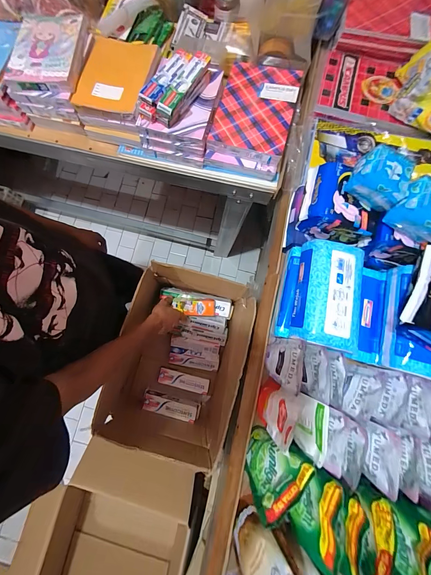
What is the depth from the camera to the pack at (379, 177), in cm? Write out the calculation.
Edges: (395, 148), (364, 207)
Physical size across the line of sight ≈ 11.7 cm
Size in the image = √((395 − 364)² + (207 − 148)²) = 67 px
Focal length ≈ 260 px
Depth = focal length × physical size ÷ size in the image = 260 × 11.7 ÷ 67 = 45.4 cm
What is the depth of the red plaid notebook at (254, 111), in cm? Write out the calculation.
Edges: (266, 65), (244, 150)
Physical size across the line of sight ≈ 21.1 cm
Size in the image = √((266 − 244)² + (150 − 65)²) = 88 px
Depth = focal length × physical size ÷ size in the image = 260 × 21.1 ÷ 88 = 62.3 cm
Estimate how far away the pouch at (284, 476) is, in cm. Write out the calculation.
Edges: (302, 454), (261, 520)
Physical size across the line of sight ≈ 13.0 cm
Size in the image = √((302 − 261)² + (520 − 454)²) = 78 px
Depth = focal length × physical size ÷ size in the image = 260 × 13.0 ÷ 78 = 43.3 cm
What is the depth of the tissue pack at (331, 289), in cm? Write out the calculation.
Edges: (337, 244), (322, 346)
Physical size across the line of sight ≈ 19.0 cm
Size in the image = √((337 − 322)² + (346 − 244)²) = 103 px
Depth = focal length × physical size ÷ size in the image = 260 × 19.0 ÷ 103 = 48.0 cm
